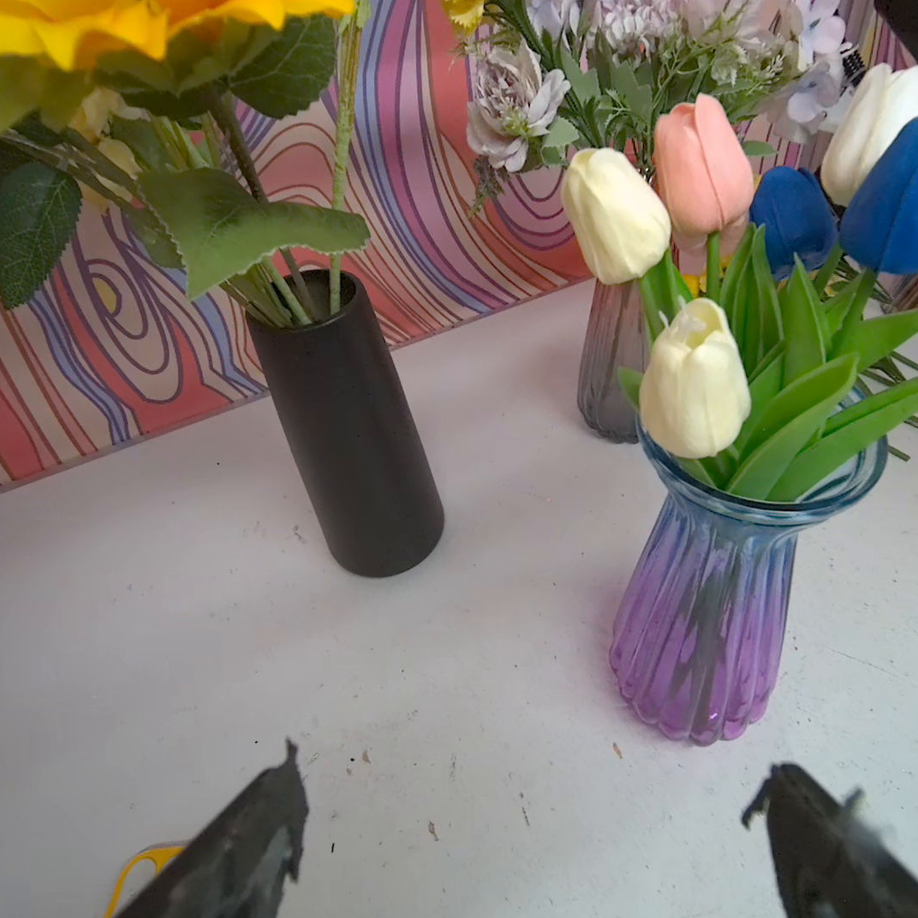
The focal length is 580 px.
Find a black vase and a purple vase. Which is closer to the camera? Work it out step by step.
Black vase: at (331, 376), depth ≈ 34.2 cm
Purple vase: at (708, 590), depth ≈ 27.9 cm
Depths: 27.9 < 34.2
Closer to the camera: purple vase
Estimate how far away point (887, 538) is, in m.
0.461
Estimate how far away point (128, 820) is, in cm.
35.6
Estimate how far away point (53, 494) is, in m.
0.554
